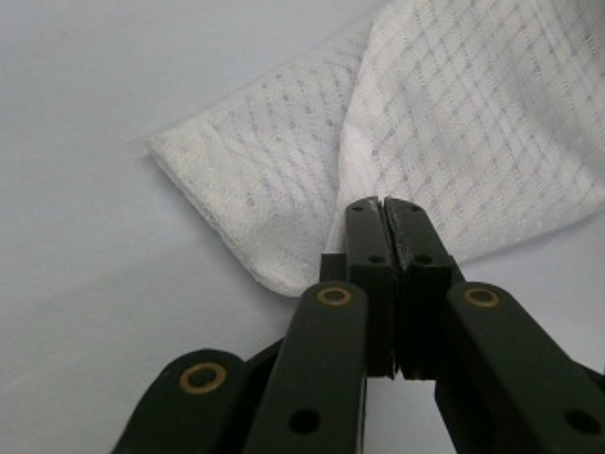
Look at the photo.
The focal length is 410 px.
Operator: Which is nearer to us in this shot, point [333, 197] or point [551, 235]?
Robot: Point [333, 197].
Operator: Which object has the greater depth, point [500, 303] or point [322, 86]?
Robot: Point [322, 86].
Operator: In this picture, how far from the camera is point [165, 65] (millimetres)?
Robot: 118 mm.
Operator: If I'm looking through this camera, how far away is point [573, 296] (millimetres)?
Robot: 130 mm.
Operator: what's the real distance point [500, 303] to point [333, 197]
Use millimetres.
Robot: 54 mm.
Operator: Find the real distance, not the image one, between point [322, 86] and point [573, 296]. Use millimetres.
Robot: 109 mm.
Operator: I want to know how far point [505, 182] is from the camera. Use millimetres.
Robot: 118 mm.
